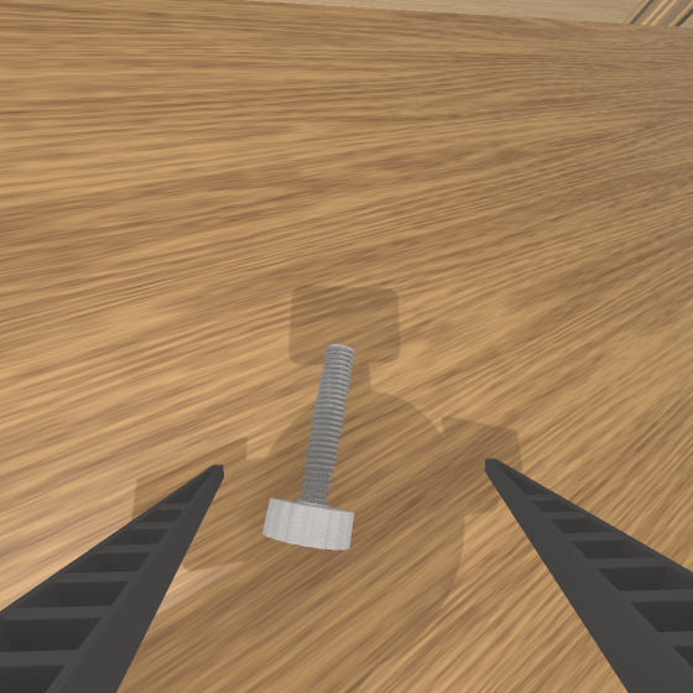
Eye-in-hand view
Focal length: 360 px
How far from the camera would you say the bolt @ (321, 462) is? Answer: 0.123 metres
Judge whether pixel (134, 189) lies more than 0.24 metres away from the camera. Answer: No
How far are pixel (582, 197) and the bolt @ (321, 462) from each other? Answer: 0.268 metres
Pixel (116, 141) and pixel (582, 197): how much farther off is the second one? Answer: 0.097 metres
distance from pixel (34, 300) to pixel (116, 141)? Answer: 0.082 metres
